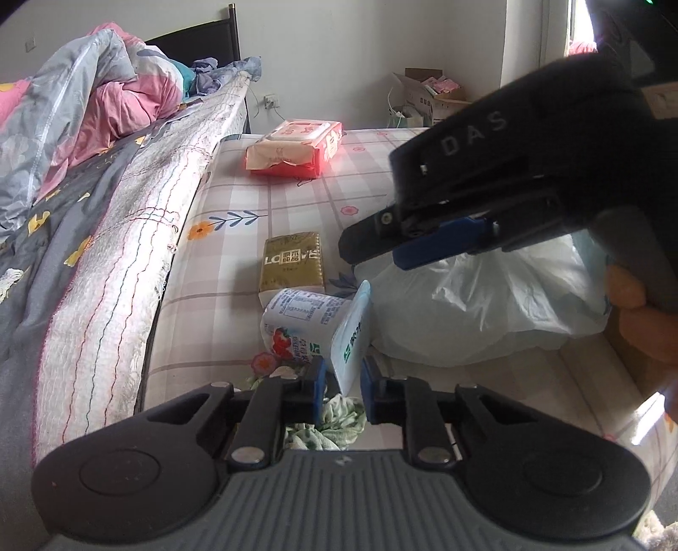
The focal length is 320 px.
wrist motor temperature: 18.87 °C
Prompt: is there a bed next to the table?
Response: yes, there's a bed along the left side.

Prompt: Need to know the nearer one: the red wipes pack @ 297,148 or the point at 390,109. Reply in plain English.
Response: The red wipes pack @ 297,148 is nearer the lens.

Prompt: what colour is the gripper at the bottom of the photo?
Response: black and dark grey

Prompt: How far away from the viewer does the tied white plastic bag @ 487,305 sit? Reply in plain English.
Response: It's roughly 186 mm from the lens.

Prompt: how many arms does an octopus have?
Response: an octopus has eight arms.

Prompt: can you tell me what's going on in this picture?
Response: a dark gripper is reaching toward a tipped-over cup on a checked cloth, with a couple of packs, a plastic bag and a bed around it.

Prompt: the depth at the crumpled green patterned cloth @ 339,418? Reply in plain English.
Response: I'd say 177 mm.

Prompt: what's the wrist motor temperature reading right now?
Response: 18.87 °c

Prompt: Check whether the distance from the camera to the point at 586,272 is below 330 mm. Answer yes or no.
Response: Yes.

